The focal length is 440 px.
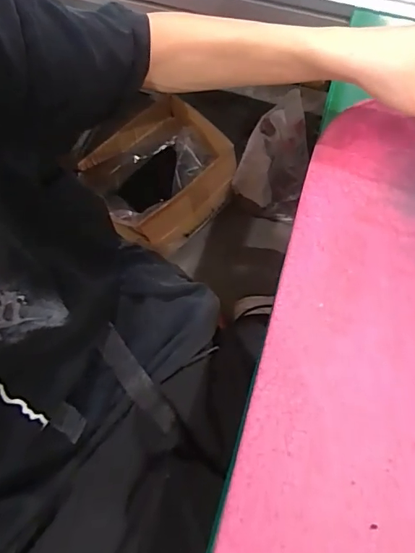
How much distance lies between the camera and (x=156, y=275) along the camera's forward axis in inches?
20.49

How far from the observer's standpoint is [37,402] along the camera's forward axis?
0.400 m

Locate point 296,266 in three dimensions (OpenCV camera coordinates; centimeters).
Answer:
(6.4, -1.1, 31.1)

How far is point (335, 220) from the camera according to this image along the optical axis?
1.035 ft

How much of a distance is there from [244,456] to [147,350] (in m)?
0.214

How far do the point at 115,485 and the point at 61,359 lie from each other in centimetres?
12.9

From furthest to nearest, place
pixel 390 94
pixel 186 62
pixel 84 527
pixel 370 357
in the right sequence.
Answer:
pixel 84 527 → pixel 186 62 → pixel 370 357 → pixel 390 94

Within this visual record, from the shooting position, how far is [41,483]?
451 millimetres

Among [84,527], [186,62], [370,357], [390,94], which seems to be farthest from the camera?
[84,527]

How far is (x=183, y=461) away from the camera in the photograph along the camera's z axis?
1.747 feet

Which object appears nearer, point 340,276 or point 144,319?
point 340,276

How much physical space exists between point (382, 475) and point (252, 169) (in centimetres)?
73.4

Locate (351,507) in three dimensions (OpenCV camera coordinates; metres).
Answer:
(0.082, 0.119, 0.280)

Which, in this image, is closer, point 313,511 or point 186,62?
point 313,511

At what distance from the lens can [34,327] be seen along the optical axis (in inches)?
14.40

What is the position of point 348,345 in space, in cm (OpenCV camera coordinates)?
(9.2, 3.9, 29.6)

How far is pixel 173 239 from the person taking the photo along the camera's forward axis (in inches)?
40.61

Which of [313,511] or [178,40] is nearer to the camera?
[313,511]

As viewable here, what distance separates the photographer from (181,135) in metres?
0.979

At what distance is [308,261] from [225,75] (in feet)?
0.530

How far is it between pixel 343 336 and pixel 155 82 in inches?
9.99

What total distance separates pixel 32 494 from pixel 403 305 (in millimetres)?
350

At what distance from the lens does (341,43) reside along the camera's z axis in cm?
25.8
